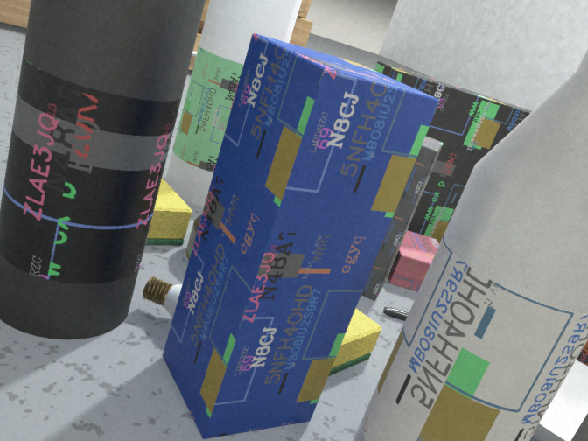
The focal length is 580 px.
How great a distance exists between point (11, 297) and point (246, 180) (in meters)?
0.165

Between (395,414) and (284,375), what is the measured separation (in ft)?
0.238

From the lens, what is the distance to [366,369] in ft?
1.397

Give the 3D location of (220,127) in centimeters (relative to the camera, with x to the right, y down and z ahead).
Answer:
(-7.4, -9.5, 58.7)

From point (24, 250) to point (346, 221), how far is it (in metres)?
0.185

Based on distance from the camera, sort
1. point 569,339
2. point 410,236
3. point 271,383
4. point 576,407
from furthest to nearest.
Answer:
point 410,236 → point 576,407 → point 271,383 → point 569,339

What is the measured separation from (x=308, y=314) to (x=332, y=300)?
0.050 ft

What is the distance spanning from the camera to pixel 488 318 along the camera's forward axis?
0.237m

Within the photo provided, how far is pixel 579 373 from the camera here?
1.563 ft

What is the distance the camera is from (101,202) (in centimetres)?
32.4

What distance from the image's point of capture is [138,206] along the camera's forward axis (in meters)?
0.343

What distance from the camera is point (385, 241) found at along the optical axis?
518 mm

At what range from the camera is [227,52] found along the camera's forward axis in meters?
0.562

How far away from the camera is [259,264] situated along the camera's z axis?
27.6 centimetres

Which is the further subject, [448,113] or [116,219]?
[448,113]

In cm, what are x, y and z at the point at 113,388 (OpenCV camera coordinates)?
(-10.2, 9.5, 32.8)

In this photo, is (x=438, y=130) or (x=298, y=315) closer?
(x=298, y=315)

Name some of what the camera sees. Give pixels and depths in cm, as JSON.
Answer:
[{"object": "box", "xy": [289, 234], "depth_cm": 27.5}]
